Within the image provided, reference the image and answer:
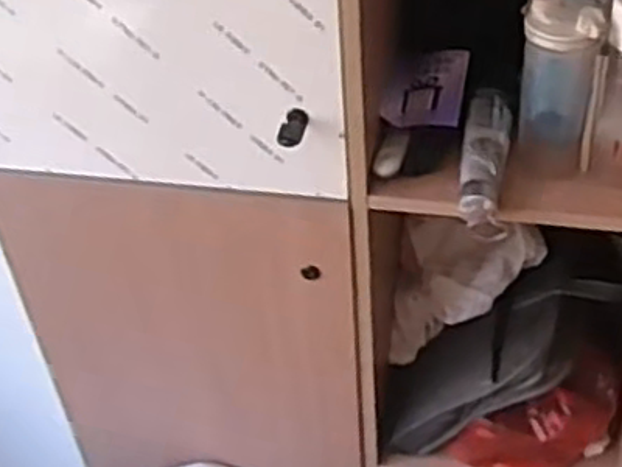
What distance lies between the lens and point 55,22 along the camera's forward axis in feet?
3.037

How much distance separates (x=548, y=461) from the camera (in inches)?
50.03

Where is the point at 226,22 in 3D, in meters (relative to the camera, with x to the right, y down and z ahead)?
(-0.079, -0.196, 0.879)

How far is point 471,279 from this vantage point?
1.242 metres

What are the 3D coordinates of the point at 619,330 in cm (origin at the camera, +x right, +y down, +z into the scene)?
(40.5, 12.7, 123.0)

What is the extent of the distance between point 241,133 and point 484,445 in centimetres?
57.1

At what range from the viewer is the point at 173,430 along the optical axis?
4.367 ft

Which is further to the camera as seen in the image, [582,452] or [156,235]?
[582,452]

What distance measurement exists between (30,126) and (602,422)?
80.3 centimetres

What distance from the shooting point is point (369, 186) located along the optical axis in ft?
3.244

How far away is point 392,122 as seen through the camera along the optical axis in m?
1.031

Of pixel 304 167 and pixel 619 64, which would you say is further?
pixel 304 167

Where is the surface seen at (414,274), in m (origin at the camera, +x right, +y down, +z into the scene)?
(0.142, 0.057, 1.297)

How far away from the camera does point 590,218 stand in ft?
3.279

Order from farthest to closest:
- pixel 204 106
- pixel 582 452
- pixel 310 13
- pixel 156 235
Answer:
pixel 582 452 > pixel 156 235 > pixel 204 106 > pixel 310 13

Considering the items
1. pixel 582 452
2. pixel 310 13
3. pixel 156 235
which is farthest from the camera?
pixel 582 452

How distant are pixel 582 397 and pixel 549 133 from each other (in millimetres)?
411

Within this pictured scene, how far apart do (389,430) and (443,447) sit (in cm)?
8.4

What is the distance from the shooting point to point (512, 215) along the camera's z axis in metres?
1.009

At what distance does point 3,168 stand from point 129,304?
0.781 ft

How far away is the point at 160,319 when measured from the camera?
122.3 cm

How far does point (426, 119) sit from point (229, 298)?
0.358 m
